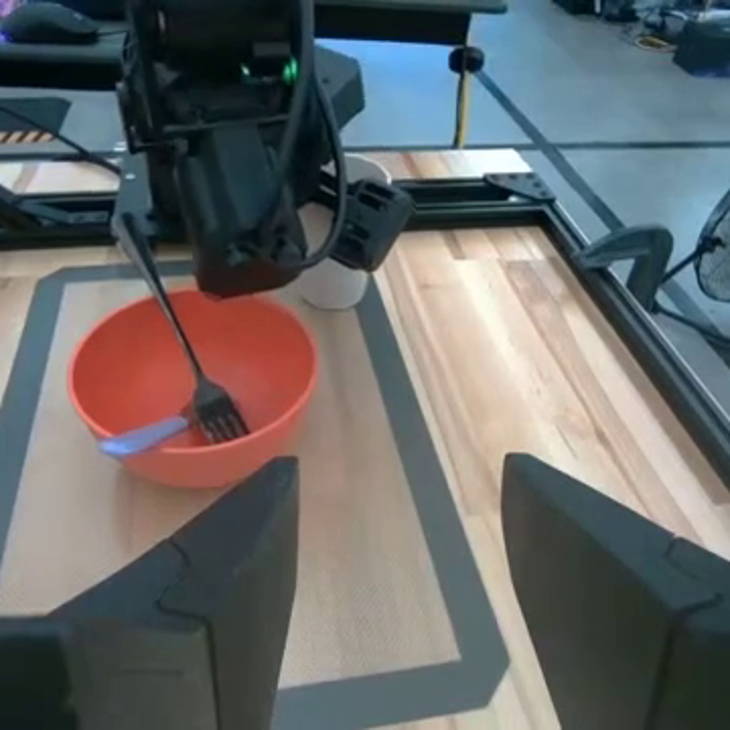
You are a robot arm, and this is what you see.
Compared with the fingertips, the bowl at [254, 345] sits off to the side by 3 in to the left.
The left/right displacement of the metal fork relative to the tool tip is 4 in to the left.
The bowl lies ahead of the gripper tips, along the gripper axis, by 14 in.
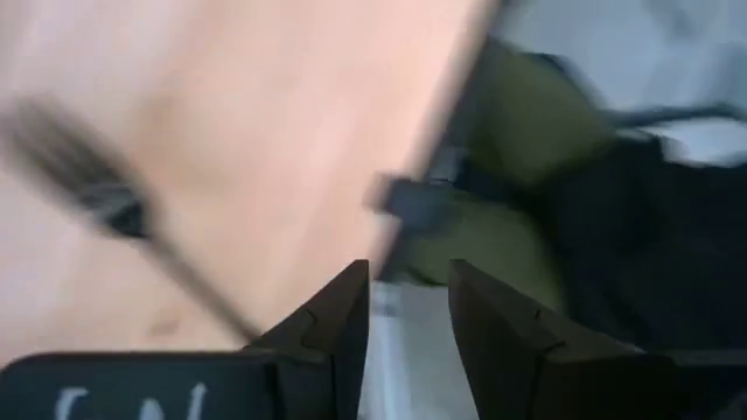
Compared with the fingertips, the metal fork sits off to the side by 6 in to the left.
The metal fork lies ahead of the gripper tips, along the gripper axis, by 2 in.
